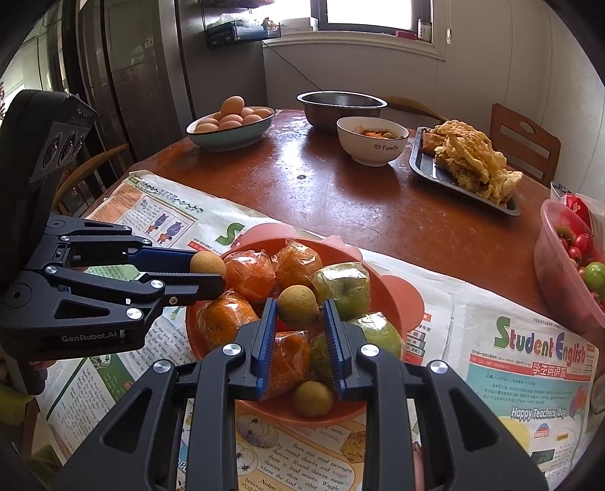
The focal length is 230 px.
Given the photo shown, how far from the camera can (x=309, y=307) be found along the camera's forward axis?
0.127m

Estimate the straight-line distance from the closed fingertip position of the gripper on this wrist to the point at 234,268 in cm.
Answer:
6.0

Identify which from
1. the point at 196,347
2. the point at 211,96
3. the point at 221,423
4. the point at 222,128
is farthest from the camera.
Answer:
the point at 211,96

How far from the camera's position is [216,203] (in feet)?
0.883

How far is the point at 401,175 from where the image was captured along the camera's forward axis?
1.030 ft

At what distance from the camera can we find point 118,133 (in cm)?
81.0

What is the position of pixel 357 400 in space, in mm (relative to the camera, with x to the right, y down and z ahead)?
(20, 52, 66)

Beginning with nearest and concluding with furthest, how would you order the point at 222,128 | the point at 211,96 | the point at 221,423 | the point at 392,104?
1. the point at 221,423
2. the point at 222,128
3. the point at 211,96
4. the point at 392,104

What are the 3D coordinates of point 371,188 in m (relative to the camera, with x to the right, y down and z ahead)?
(0.095, -0.081, 0.291)

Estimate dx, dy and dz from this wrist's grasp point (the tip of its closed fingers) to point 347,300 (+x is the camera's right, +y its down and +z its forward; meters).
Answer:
(0.027, -0.006, 0.003)

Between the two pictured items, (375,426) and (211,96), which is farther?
(211,96)

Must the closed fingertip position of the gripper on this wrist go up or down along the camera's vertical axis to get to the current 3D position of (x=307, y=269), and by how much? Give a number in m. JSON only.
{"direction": "up", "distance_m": 0.022}

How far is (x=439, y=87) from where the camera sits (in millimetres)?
741

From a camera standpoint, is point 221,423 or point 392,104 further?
point 392,104

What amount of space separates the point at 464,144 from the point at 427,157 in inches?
3.85

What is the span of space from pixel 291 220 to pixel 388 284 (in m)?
0.131

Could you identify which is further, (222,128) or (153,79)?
(153,79)

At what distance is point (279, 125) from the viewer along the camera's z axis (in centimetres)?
48.6

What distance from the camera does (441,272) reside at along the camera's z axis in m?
0.195

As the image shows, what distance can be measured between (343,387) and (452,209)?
11.46 inches

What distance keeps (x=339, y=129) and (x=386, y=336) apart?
29.6 centimetres

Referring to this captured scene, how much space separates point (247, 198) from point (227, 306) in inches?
7.11

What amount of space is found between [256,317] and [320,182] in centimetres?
21.5

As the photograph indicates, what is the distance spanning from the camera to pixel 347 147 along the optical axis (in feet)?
1.049

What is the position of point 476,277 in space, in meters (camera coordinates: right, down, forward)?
(0.182, 0.029, 0.188)

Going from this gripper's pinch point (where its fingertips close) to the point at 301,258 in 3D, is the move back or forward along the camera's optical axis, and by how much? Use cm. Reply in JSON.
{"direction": "forward", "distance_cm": 3.7}

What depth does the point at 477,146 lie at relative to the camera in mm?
254
